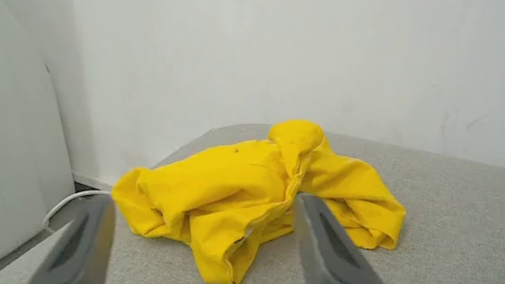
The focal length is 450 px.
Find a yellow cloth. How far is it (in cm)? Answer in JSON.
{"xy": [212, 199], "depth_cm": 32.0}
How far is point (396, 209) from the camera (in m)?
0.341
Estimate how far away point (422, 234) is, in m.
0.346
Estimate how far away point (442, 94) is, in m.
0.635
